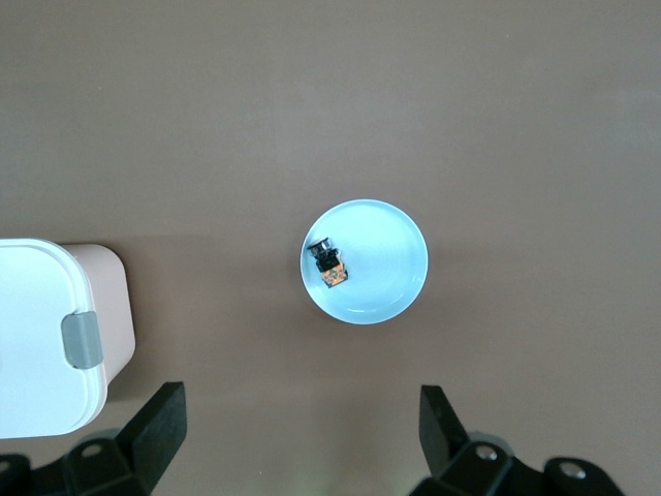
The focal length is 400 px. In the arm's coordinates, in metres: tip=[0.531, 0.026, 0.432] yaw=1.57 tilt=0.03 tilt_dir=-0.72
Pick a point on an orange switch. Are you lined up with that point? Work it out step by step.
Orange switch: pixel (328, 265)
Where the gripper would land: (327, 252)
Offset right in the picture: about 0.002 m
Offset up in the picture: about -0.017 m
Picture right, in the arm's axes = (cos(yaw), sin(yaw)) = (cos(1.57), sin(1.57)) = (0.001, 1.000)
Picture up, in the arm's axes = (-sin(yaw), cos(yaw)) = (-1.000, 0.001)
Move = offset right * picture right + offset up * picture up = 0.002 * (0.001, 1.000) + (-0.017) * (-1.000, 0.001) = (0.017, 0.002) m
Goal = tip + move = (0.531, 0.026) + (0.017, 0.002) = (0.548, 0.028) m
Length of the move = sqrt(0.017^2 + 0.002^2) = 0.017 m
Lined up (within 0.02 m)? 0.017 < 0.02, so yes
